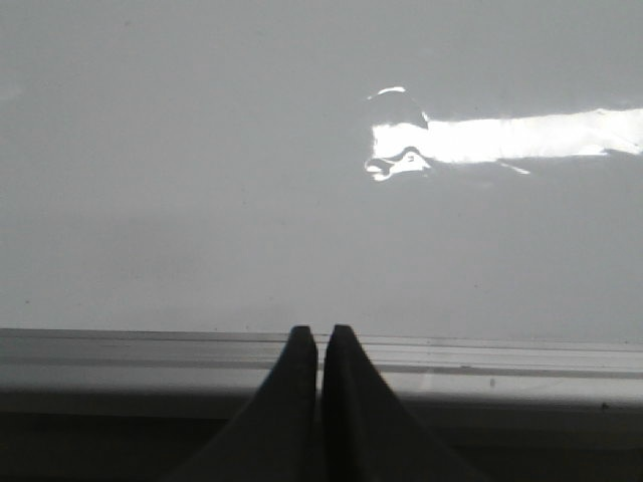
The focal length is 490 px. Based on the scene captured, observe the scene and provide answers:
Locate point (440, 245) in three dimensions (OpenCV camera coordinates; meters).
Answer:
(0.044, 0.009, 0.184)

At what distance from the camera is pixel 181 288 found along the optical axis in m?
0.185

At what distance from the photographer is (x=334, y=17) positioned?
20.4 centimetres

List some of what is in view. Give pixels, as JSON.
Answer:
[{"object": "grey metal strip", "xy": [151, 351]}]

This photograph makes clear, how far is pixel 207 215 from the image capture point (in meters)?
0.192

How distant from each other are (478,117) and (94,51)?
0.160 meters

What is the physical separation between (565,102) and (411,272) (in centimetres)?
9.4

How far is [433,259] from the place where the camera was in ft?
0.599

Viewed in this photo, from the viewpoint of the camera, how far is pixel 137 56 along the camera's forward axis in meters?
0.207

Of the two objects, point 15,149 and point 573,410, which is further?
point 15,149

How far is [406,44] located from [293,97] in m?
0.050

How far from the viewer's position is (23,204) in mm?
198

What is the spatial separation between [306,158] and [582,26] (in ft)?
0.407

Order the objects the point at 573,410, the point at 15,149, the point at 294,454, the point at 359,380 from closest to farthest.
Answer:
the point at 294,454, the point at 359,380, the point at 573,410, the point at 15,149

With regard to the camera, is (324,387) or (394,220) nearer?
(324,387)

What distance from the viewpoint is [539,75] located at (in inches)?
7.94

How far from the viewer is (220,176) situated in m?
0.196

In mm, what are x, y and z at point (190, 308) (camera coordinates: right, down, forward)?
(-48, 32, 182)
